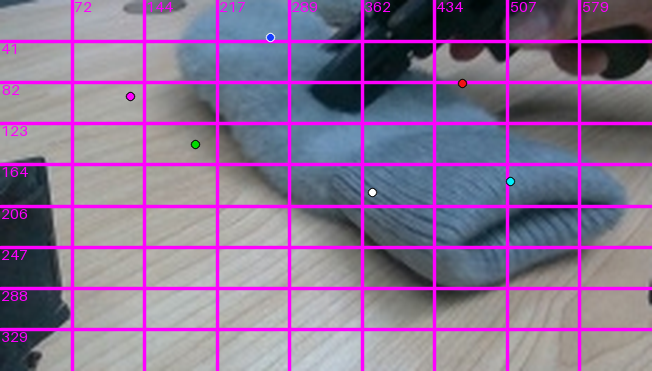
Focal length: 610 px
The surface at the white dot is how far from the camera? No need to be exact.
203 millimeters.
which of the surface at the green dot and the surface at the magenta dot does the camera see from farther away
The surface at the magenta dot.
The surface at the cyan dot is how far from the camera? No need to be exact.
189 millimeters.
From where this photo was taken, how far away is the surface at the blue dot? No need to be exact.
295 millimeters.
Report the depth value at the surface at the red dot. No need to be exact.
347 millimeters.
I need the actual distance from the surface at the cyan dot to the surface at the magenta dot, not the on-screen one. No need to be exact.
217 millimeters.
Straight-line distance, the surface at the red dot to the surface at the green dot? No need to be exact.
158 millimeters.
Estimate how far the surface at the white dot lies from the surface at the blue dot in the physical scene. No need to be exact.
125 millimeters.
